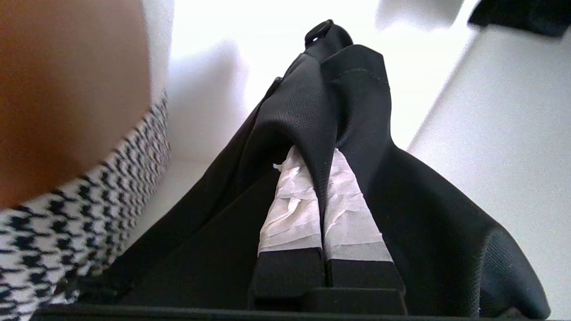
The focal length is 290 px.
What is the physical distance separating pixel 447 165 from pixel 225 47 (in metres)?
0.524

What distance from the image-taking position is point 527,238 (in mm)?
508

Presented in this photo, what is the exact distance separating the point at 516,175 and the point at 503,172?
2.1 centimetres

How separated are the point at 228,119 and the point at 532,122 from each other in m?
0.571

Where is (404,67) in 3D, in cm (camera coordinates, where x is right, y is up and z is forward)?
(23.2, 19.5, 58.6)

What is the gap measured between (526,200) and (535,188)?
25 mm

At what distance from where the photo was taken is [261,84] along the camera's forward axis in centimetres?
59.1

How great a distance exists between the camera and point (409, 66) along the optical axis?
0.585 metres

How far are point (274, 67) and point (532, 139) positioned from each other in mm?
482

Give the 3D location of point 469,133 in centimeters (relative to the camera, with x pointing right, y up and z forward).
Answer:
(36.9, 6.4, 59.8)

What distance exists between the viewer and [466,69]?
571 millimetres

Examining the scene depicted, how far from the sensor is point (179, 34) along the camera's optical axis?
20.93 inches

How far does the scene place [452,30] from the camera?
1.781 ft

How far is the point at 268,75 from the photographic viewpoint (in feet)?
1.908

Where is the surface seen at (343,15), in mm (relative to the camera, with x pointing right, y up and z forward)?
(97, 269, 526)

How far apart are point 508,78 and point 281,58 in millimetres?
423

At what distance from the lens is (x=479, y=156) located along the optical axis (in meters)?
0.583

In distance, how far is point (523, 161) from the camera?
20.36 inches
